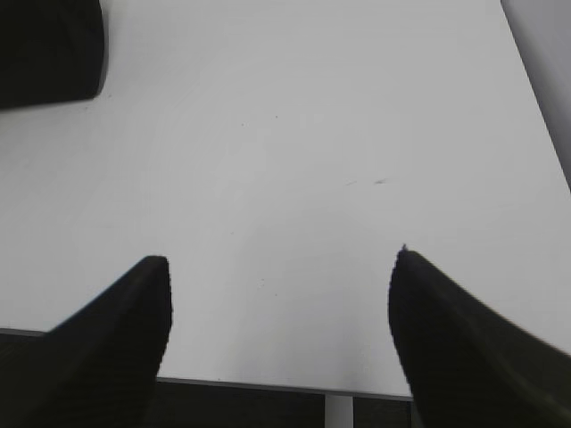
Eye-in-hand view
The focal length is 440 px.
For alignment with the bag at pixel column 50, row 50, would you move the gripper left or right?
left
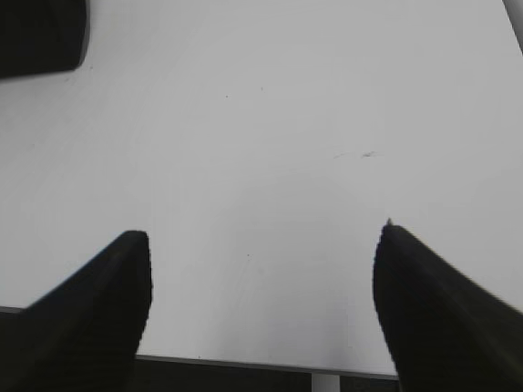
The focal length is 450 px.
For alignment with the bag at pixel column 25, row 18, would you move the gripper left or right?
left
